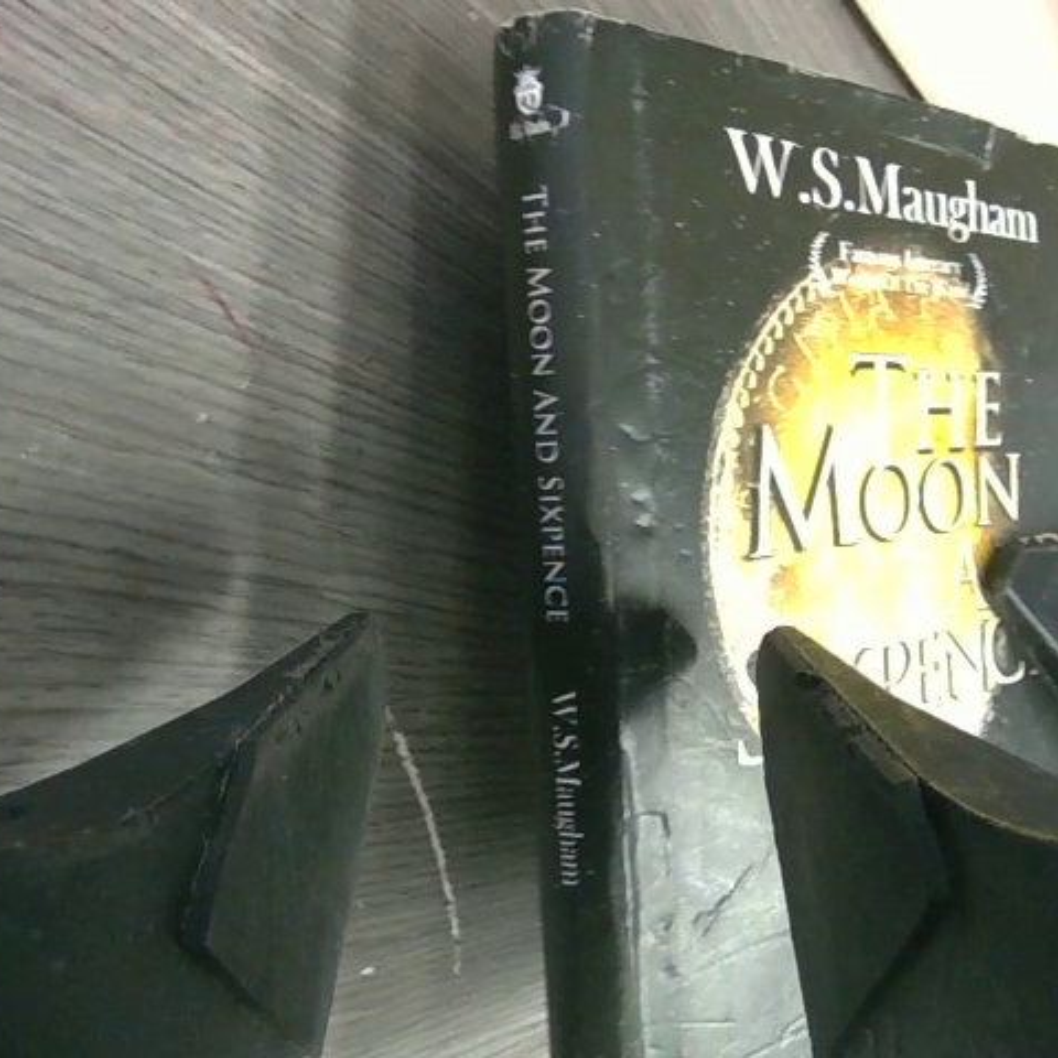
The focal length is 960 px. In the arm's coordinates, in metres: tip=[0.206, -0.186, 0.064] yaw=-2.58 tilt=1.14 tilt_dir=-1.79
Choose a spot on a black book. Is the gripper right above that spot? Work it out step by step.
Black book: pixel (801, 373)
Going straight down, the gripper lands at: (568, 648)
Error right in the image ≈ 0.043 m
Error up in the image ≈ 0.042 m
Image right, in the arm's axes = (cos(yaw), sin(yaw)) = (cos(-2.58), sin(-2.58)) = (-0.846, -0.533)
Image up, in the arm's axes = (-sin(yaw), cos(yaw)) = (0.533, -0.846)
Move = error right × image right + error up × image up = 0.043 × (-0.846, -0.533) + 0.042 × (0.533, -0.846) = (-0.014, -0.058) m
Goal = tip + move = (0.206, -0.186) + (-0.014, -0.058) = (0.192, -0.244) m
Length of the move = √((-0.014)² + (-0.058)²) = 0.060 m
Lined up (within 0.02 m)? 0.060 ≥ 0.02, so no
